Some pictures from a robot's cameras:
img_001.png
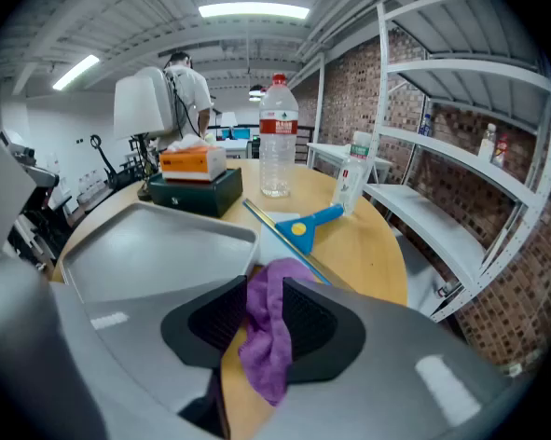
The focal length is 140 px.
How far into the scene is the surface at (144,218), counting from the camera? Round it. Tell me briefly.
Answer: Around 27 centimeters.
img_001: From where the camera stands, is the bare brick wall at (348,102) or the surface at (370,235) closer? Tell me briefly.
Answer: the surface at (370,235)
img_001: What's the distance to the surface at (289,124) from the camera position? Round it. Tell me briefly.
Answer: 29 centimeters.
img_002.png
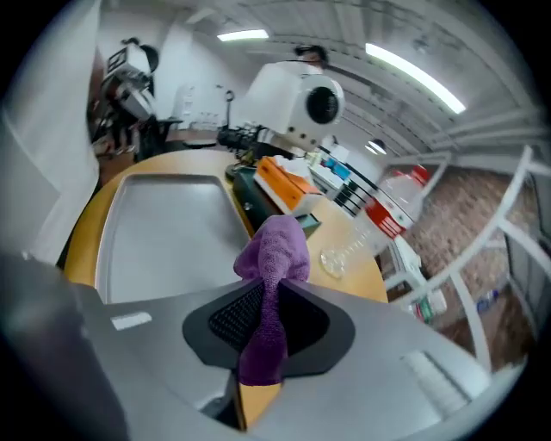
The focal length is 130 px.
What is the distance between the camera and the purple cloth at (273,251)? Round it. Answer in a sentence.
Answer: The purple cloth at (273,251) sits about 11 centimeters away.
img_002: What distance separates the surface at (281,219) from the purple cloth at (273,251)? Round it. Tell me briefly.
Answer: 3 centimeters or so.
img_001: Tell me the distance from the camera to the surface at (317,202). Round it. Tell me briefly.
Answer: Roughly 39 centimeters from the viewpoint.
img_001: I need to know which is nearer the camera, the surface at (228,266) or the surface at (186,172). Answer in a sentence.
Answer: It looks like the surface at (228,266) is nearer.
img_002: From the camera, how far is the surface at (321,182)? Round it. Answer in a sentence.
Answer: The depth is 113 centimeters.
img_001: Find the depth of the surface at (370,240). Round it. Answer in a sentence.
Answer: The camera is 27 centimeters from the surface at (370,240).
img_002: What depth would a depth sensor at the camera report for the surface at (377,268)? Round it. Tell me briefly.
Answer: Roughly 43 centimeters from the viewpoint.
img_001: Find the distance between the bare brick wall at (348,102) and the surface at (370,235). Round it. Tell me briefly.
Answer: roughly 245 centimeters
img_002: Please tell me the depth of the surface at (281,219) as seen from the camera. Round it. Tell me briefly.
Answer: Approximately 13 centimeters.
